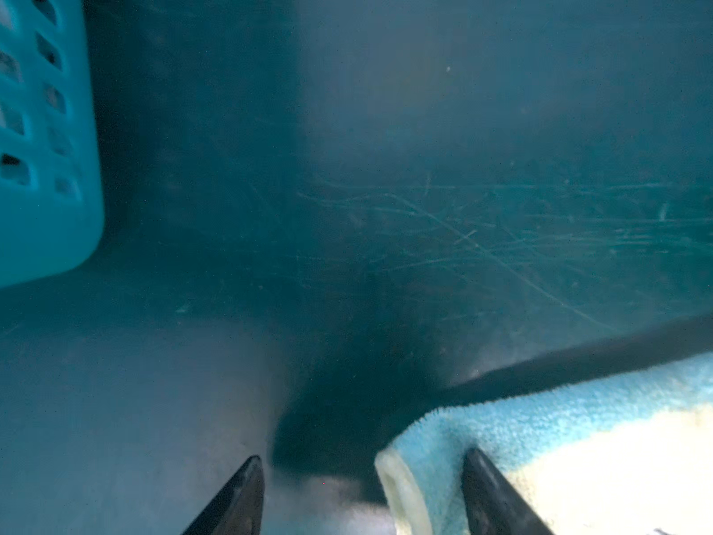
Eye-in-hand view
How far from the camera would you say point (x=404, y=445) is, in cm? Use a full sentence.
The camera is separated from point (x=404, y=445) by 8.4 centimetres.
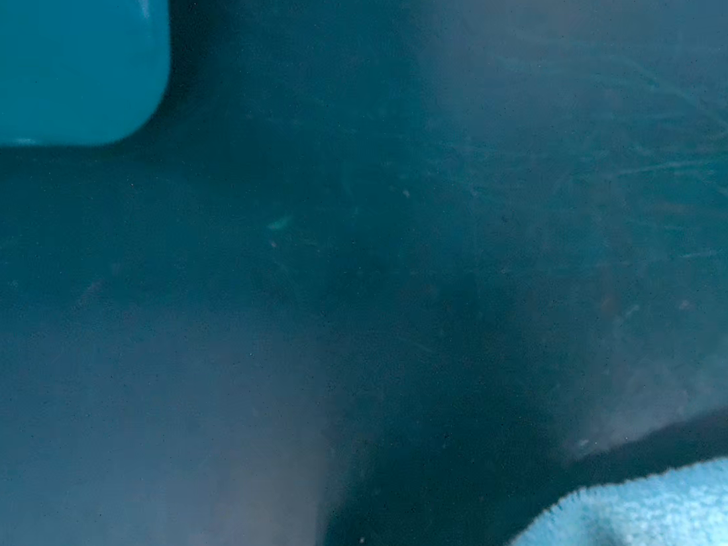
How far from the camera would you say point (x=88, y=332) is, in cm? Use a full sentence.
The camera is separated from point (x=88, y=332) by 11.4 centimetres.
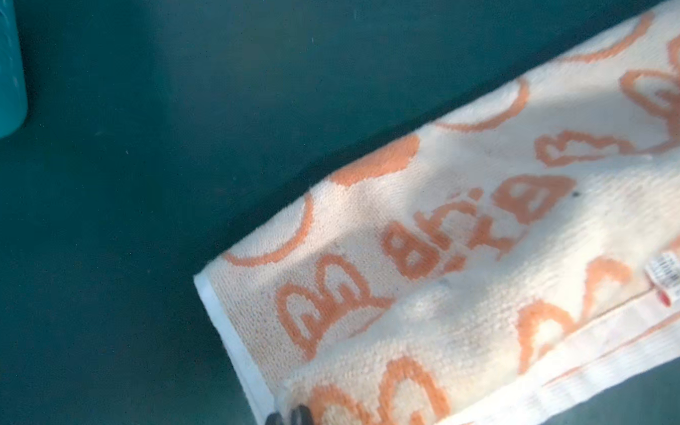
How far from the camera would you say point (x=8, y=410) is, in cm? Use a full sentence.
The camera is separated from point (x=8, y=410) by 14.4 centimetres.
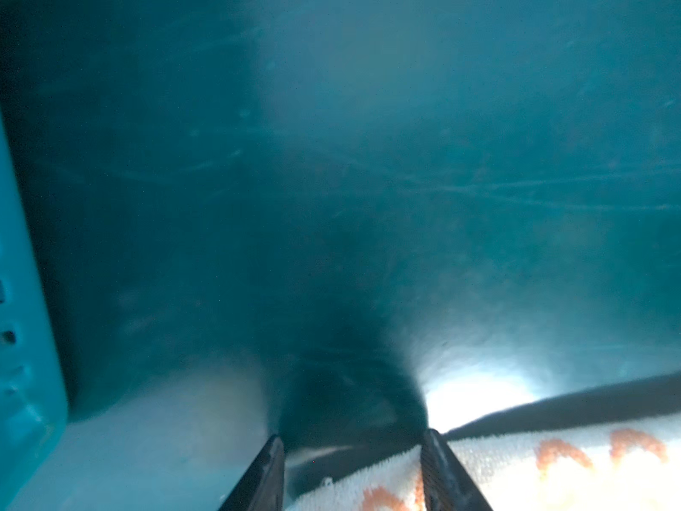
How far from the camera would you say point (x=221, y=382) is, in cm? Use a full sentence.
The camera is separated from point (x=221, y=382) by 9.2 centimetres.
